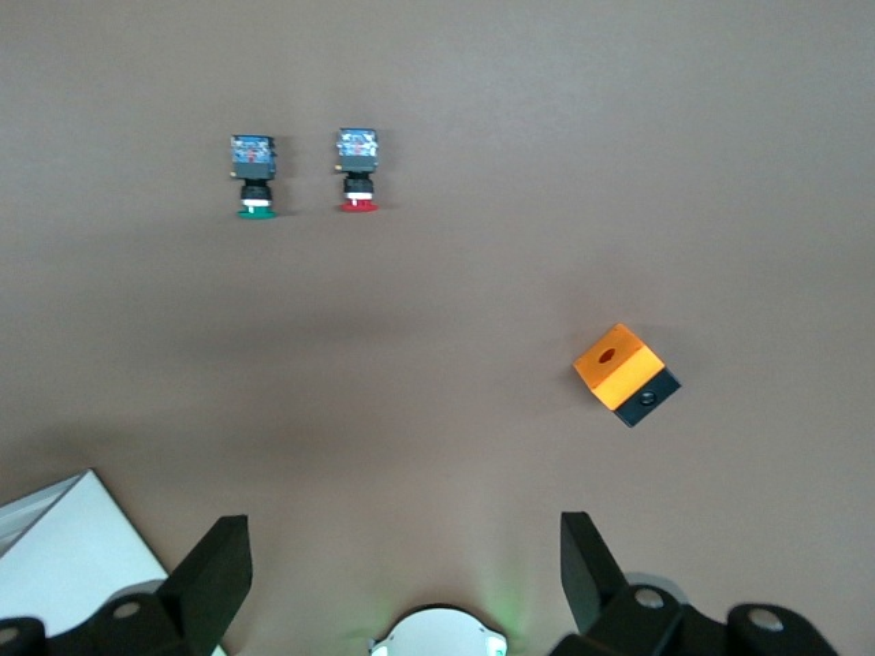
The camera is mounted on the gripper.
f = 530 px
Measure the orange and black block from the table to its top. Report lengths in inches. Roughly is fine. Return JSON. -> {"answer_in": 3}
